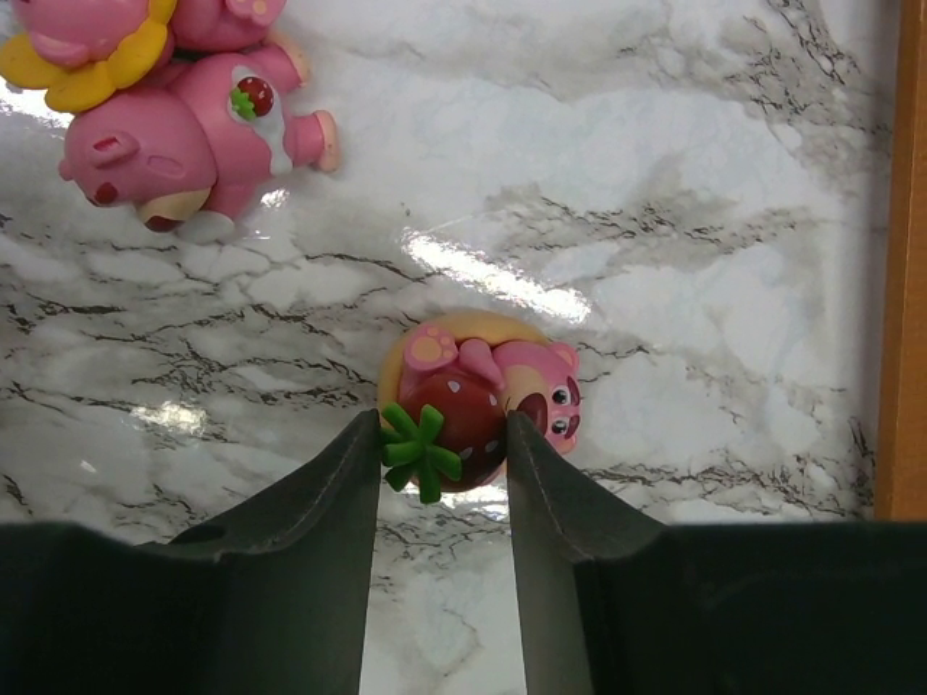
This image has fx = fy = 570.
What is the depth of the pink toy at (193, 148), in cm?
13.3
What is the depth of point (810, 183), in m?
0.212
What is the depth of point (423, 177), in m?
0.178
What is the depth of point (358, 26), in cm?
16.5
